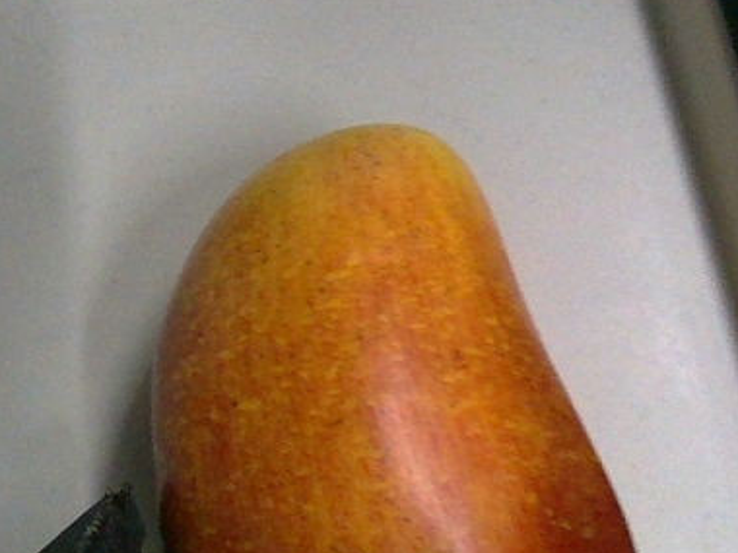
[request] What left-right and up-down translation of the end effector aligns it with the mango, leaving depth alone in centimetres? Tell me briefly.
[reply] Go 0.9 centimeters to the left and 1.2 centimeters up.
